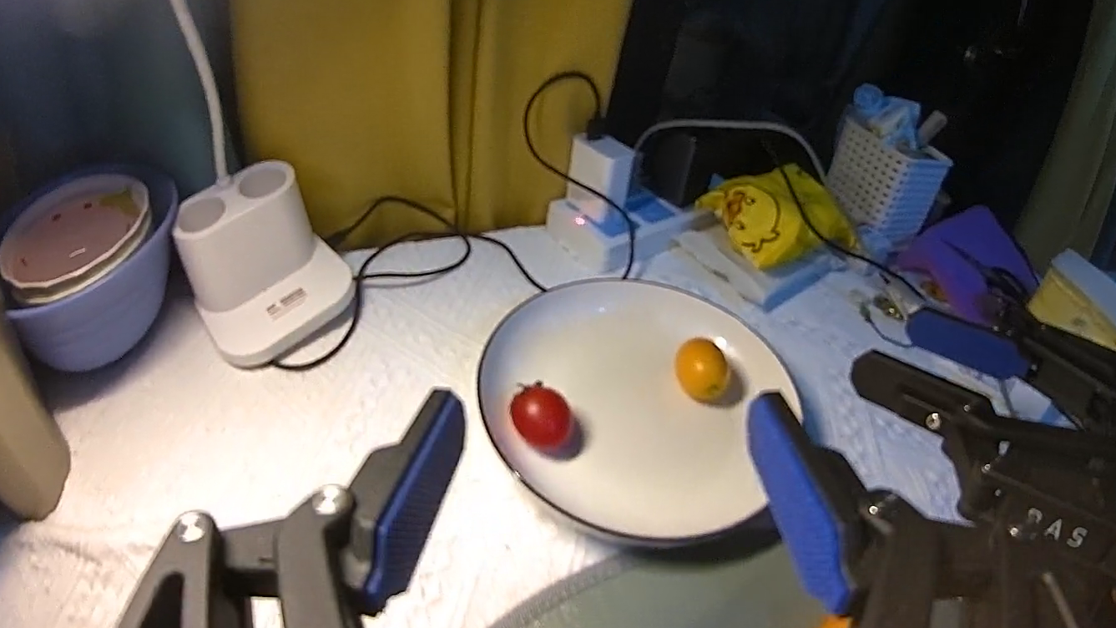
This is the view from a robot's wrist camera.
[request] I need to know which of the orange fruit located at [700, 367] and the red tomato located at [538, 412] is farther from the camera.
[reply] The orange fruit.
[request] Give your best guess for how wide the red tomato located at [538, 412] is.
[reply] ~0.034 m.
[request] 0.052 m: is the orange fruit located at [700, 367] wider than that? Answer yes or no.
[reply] No.
